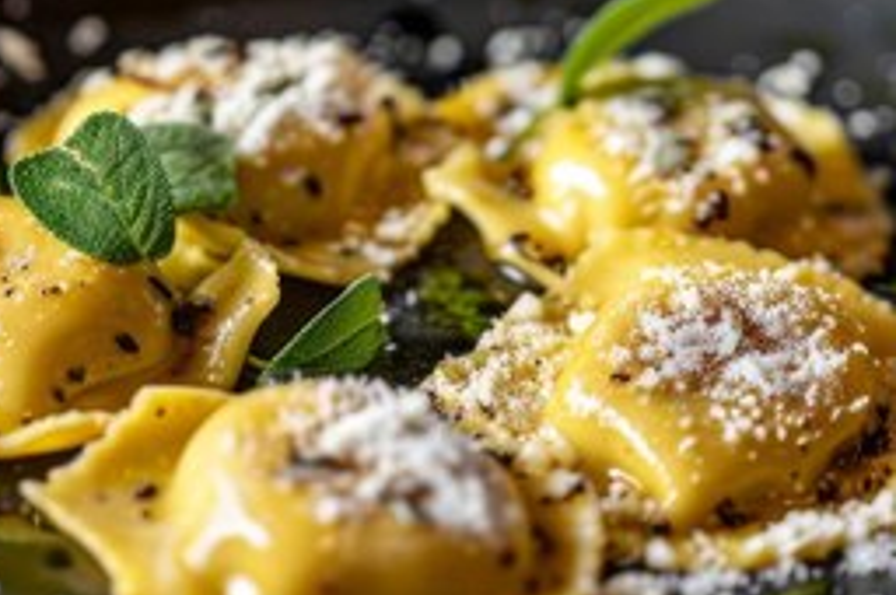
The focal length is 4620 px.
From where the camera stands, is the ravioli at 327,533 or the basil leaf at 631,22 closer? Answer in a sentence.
Checking the ravioli at 327,533 against the basil leaf at 631,22, the one with less depth is the ravioli.
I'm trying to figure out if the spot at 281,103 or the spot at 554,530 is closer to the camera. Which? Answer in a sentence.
Depth-wise, of the spot at 281,103 and the spot at 554,530, the nearer is the spot at 554,530.
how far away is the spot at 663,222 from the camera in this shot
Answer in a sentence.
Measured from the camera, the spot at 663,222 is 57.2 centimeters away.
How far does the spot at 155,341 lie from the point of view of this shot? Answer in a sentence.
The picture puts the spot at 155,341 at a depth of 53.9 centimeters.
